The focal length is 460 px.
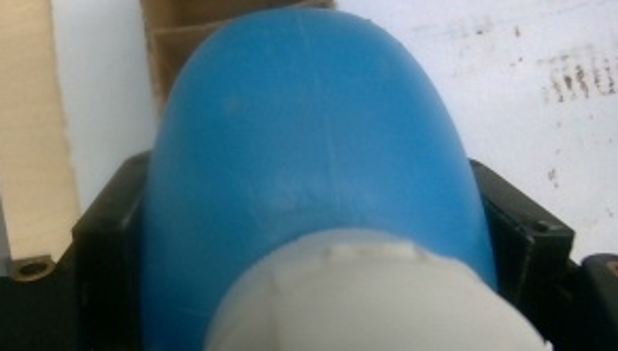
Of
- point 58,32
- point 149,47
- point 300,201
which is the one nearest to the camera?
point 300,201

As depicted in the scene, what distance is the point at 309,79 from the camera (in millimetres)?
80

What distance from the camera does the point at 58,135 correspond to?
40.7cm

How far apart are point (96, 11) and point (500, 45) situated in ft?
1.169

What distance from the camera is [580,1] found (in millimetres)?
418

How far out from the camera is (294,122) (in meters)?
0.076

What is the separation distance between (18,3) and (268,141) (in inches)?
17.70

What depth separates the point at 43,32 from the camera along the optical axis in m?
0.402

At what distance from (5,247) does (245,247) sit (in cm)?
123.5

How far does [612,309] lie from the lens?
70 mm

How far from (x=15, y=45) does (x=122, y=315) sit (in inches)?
17.04

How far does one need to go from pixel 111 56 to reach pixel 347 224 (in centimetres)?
39.1

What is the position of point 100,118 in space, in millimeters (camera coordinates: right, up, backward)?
(-188, 52, -396)

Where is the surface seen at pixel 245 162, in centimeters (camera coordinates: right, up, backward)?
(-1.0, 0.2, -7.3)

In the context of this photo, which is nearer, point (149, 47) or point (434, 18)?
point (149, 47)

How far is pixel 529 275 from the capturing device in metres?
0.083

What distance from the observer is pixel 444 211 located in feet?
0.255

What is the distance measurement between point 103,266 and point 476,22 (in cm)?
40.9

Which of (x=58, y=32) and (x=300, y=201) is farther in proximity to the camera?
(x=58, y=32)

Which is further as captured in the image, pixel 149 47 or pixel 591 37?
pixel 591 37

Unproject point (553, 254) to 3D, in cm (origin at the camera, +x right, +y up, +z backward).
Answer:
(4.0, -1.3, -8.2)

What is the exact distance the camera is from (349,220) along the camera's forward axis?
0.070m

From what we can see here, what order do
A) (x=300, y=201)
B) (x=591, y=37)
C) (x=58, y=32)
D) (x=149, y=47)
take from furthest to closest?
(x=591, y=37) > (x=58, y=32) > (x=149, y=47) > (x=300, y=201)
